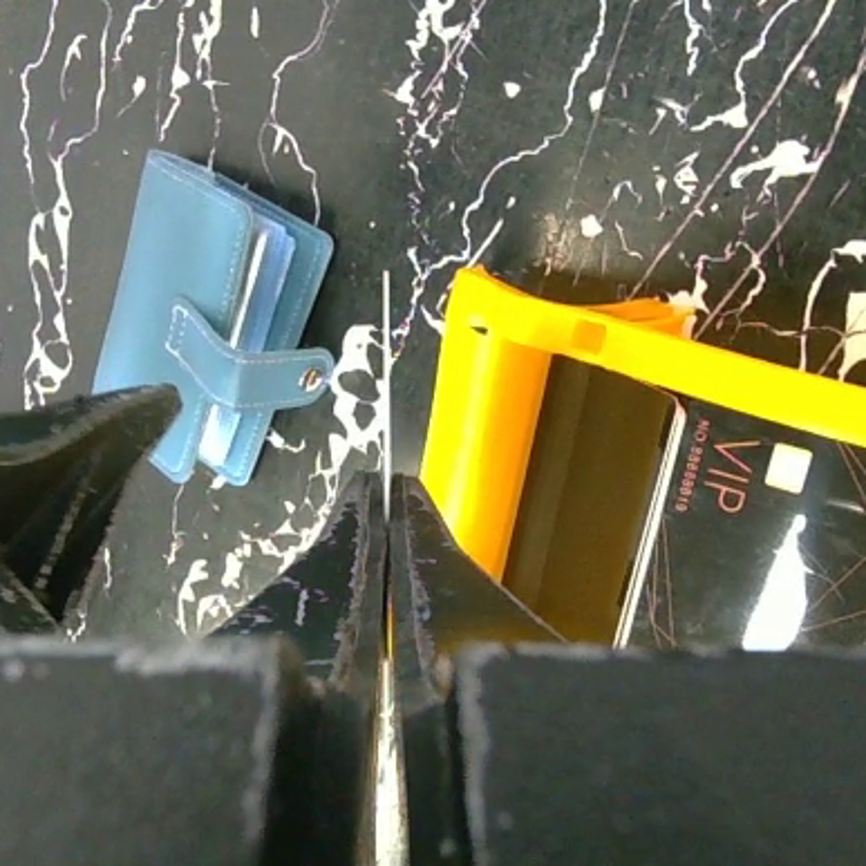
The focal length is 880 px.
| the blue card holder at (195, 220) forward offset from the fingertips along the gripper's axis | 15.4 centimetres |
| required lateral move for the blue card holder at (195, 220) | Left |
